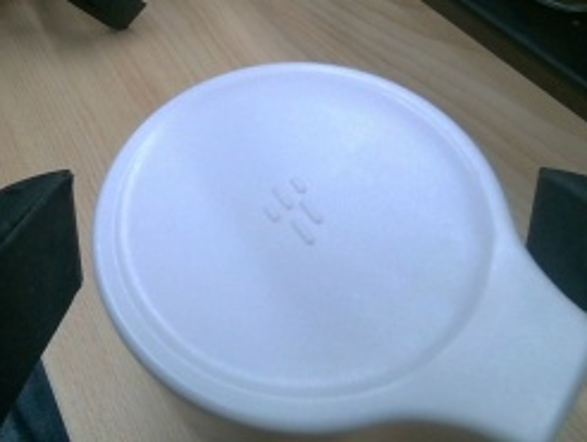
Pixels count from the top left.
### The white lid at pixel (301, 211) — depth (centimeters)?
7.4 cm

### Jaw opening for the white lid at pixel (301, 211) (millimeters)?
56 mm

